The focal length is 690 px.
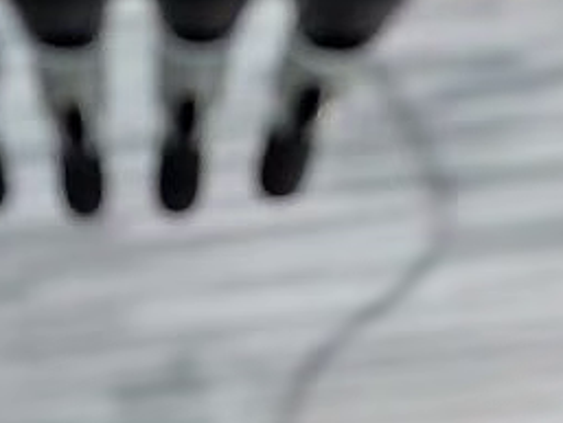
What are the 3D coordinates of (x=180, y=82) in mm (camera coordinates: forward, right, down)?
(151, -21, -27)

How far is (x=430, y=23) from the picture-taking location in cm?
76.0

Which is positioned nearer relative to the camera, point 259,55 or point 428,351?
point 428,351

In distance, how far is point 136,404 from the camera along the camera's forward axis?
1.824ft

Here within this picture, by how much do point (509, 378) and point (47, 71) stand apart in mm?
536

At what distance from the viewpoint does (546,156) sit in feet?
2.283

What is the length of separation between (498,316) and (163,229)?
296mm

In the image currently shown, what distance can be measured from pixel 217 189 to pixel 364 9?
539mm

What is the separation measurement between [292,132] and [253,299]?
1.518 feet

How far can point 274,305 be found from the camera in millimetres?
609

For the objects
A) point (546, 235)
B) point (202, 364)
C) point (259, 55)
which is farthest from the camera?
point (259, 55)

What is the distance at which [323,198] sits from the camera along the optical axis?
0.662 m

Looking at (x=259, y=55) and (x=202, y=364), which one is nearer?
(x=202, y=364)

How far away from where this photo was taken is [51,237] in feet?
2.040

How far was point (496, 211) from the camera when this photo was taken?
0.667 meters

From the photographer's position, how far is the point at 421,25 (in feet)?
2.486

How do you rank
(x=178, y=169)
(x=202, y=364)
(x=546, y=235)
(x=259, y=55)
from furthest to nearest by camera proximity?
(x=259, y=55)
(x=546, y=235)
(x=202, y=364)
(x=178, y=169)

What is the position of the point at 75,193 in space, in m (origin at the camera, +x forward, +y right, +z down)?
(0.171, -0.051, -0.005)

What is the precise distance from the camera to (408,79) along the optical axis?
727 mm

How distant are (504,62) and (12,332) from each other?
1.725ft

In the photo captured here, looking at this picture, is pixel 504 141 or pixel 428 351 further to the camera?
pixel 504 141

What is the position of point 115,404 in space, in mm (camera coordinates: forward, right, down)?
(554, -137, 161)

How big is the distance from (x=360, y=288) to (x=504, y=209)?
5.80 inches
